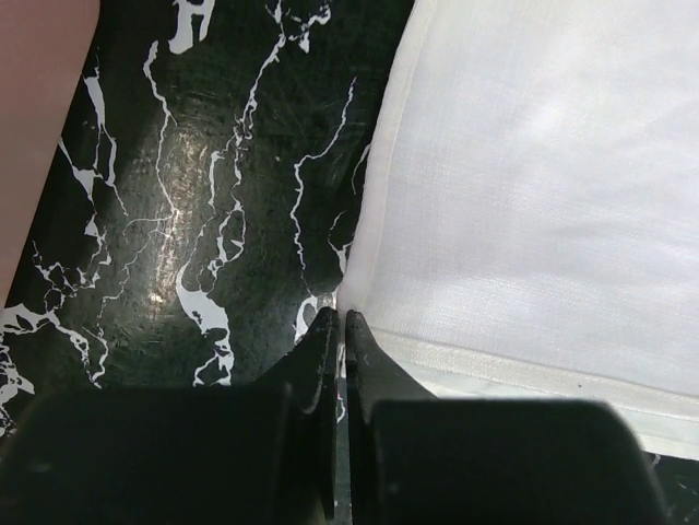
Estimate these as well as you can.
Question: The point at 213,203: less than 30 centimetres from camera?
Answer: Yes

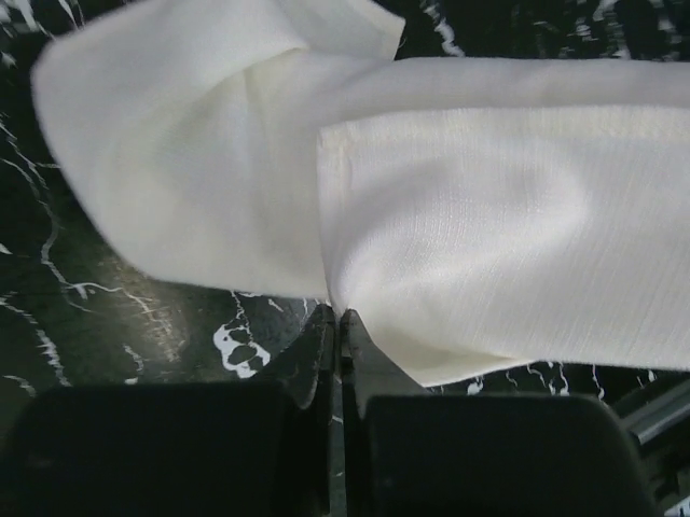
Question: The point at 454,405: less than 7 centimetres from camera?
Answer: Yes

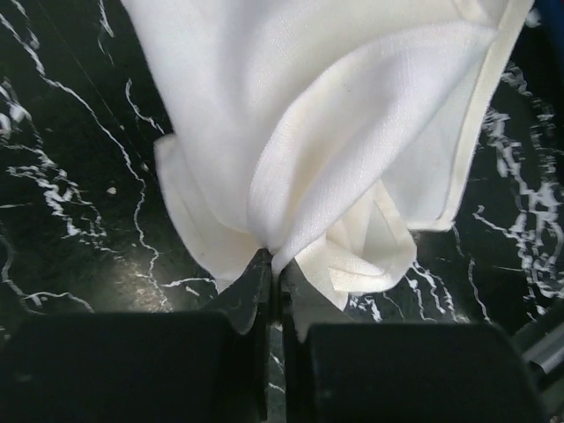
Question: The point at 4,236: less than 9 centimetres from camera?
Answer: No

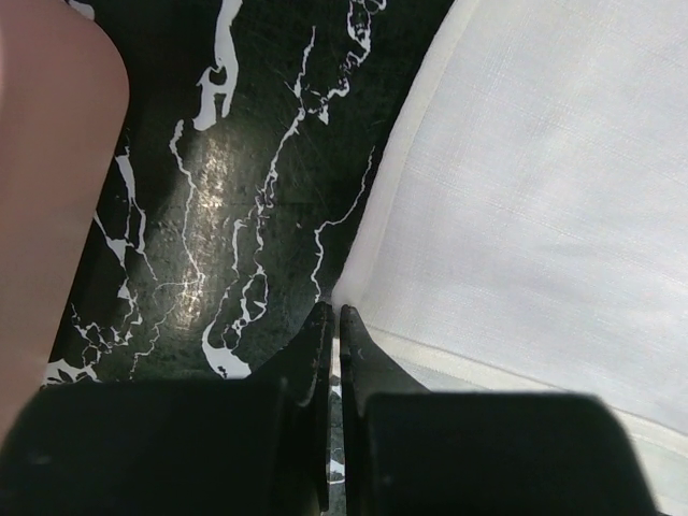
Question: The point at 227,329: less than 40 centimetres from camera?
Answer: Yes

